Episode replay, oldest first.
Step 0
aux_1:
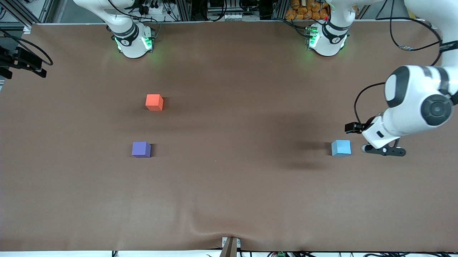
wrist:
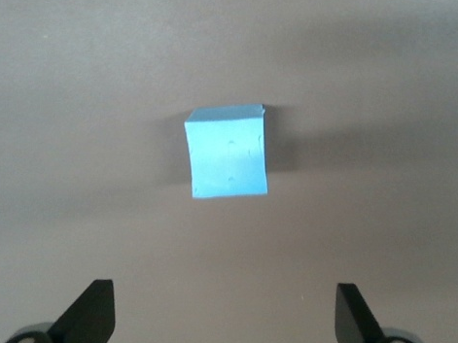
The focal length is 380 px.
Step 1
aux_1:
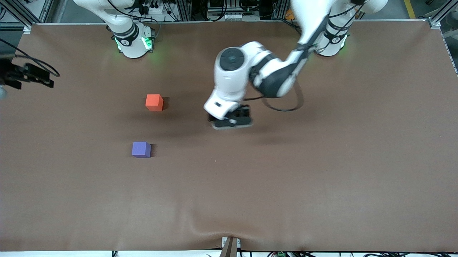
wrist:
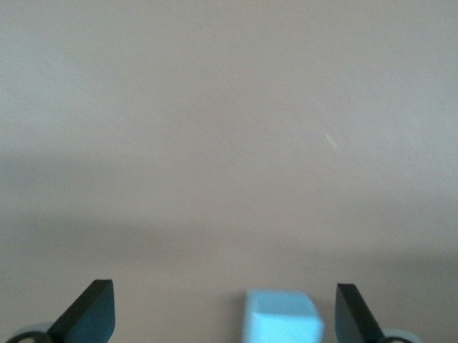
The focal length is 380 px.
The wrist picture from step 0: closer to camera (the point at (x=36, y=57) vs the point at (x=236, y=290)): The point at (x=36, y=57).
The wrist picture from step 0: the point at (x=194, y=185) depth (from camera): 0.29 meters.
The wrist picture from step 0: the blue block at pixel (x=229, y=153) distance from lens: 0.28 meters.
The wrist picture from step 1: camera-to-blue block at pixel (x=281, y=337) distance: 0.32 meters.
